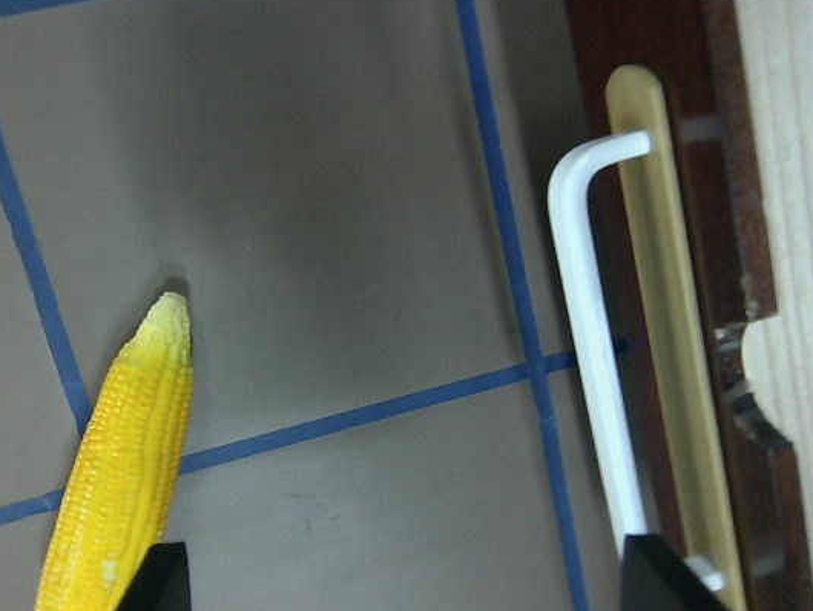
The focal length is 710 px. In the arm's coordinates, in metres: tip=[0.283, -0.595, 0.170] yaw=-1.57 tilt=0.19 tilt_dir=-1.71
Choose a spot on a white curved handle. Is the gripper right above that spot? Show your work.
White curved handle: pixel (583, 161)
Spot straight below the gripper: (300, 367)
Offset right in the picture: about 0.097 m
Offset up in the picture: about 0.091 m
Picture right, in the arm's axes = (cos(yaw), sin(yaw)) = (cos(-1.57), sin(-1.57)) = (0.001, -1.000)
Picture up, in the arm's axes = (-sin(yaw), cos(yaw)) = (1.000, 0.001)
Move = offset right * picture right + offset up * picture up = 0.097 * (0.001, -1.000) + 0.091 * (1.000, 0.001) = (0.091, -0.097) m
Target = tip + move = (0.283, -0.595) + (0.091, -0.097) = (0.374, -0.692) m
Distance to move = sqrt(0.091^2 + (-0.097)^2) = 0.133 m
Lined up (within 0.02 m)? 0.133 >= 0.02, so no
